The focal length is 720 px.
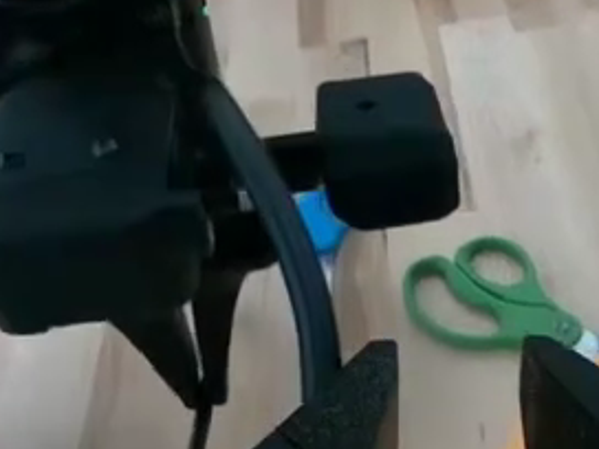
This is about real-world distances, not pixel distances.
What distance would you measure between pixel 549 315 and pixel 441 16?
232 mm

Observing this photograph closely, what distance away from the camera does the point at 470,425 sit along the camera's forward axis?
0.854 ft

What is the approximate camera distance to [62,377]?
0.322 meters

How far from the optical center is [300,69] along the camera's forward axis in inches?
17.08

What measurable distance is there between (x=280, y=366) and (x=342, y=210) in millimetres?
115

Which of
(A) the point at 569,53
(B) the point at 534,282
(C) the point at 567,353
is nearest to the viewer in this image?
(C) the point at 567,353

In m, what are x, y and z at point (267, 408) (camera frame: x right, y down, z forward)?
(-0.012, 0.074, 0.287)

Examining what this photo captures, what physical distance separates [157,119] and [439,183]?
0.082 metres

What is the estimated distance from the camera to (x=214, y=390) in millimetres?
257

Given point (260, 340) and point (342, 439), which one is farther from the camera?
point (260, 340)

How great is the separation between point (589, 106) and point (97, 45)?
0.864 feet

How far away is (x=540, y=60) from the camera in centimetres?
38.9

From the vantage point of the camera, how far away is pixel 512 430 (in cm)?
25.4

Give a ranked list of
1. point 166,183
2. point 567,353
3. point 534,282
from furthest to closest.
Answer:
1. point 534,282
2. point 166,183
3. point 567,353

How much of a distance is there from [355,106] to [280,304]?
128mm

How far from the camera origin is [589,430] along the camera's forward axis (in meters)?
0.072

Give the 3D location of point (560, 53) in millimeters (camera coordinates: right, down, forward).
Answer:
(147, -96, 389)

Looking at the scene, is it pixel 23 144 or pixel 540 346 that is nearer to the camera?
pixel 540 346

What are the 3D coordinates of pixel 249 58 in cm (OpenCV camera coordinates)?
(-2.9, -10.3, 45.3)

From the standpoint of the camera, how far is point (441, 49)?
0.416 metres

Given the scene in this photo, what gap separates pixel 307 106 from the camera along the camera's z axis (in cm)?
40.8

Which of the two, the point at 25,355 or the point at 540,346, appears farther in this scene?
the point at 25,355

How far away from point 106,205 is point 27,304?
30mm
